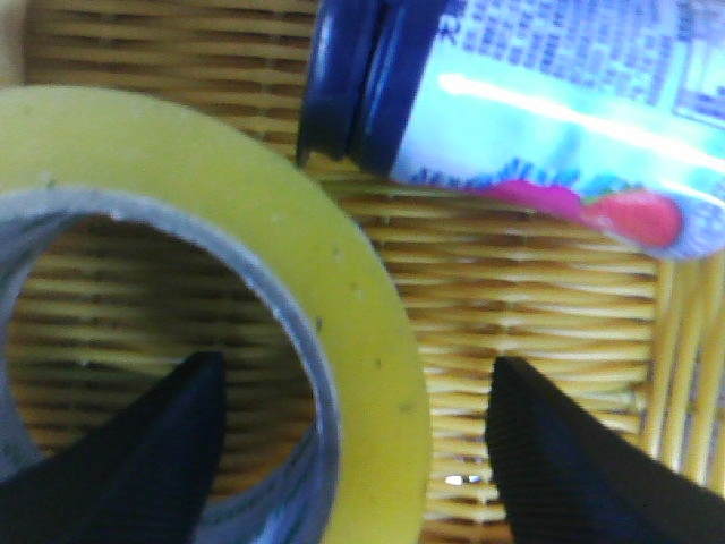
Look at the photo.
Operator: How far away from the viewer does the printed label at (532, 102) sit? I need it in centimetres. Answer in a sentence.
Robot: The estimated depth of the printed label at (532, 102) from the camera is 9.3cm.
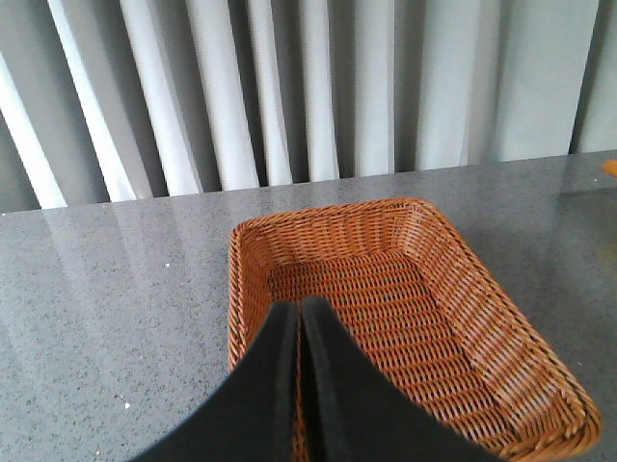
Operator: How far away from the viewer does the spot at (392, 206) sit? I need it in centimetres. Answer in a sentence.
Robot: The estimated depth of the spot at (392, 206) from the camera is 57.2cm.
